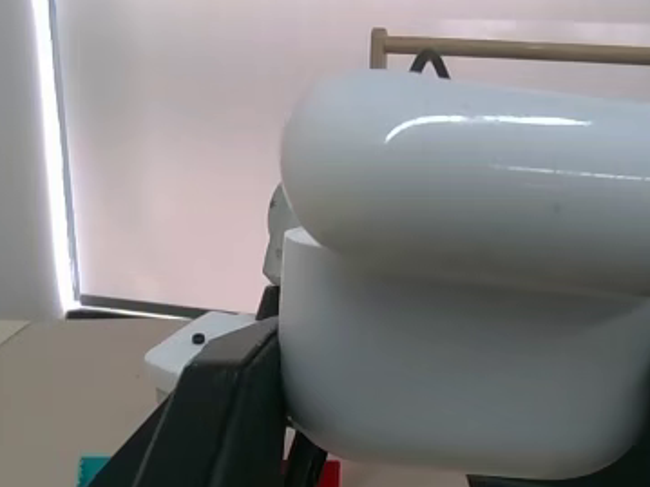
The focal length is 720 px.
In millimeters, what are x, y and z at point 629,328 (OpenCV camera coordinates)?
(37, 10, 82)

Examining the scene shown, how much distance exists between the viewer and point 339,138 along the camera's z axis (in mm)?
74

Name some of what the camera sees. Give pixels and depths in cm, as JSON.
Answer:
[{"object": "case", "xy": [502, 301], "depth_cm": 8.3}]

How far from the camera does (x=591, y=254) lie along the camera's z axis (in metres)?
0.072

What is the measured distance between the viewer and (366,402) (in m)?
0.088

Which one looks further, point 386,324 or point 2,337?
point 2,337

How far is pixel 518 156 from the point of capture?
0.072 meters

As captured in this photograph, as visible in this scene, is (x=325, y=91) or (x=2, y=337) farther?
(x=2, y=337)

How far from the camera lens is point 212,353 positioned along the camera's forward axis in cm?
8.8

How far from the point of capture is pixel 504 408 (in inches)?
3.38

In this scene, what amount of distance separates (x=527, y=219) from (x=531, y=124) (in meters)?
0.010

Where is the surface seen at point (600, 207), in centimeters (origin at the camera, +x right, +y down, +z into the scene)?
(2.8, -0.4, 7.1)

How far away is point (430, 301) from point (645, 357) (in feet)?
0.092

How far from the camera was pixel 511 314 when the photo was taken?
0.083 meters

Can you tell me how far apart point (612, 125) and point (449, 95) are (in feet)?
0.058

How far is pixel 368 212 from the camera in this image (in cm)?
7.4

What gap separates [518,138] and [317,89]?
0.88 inches
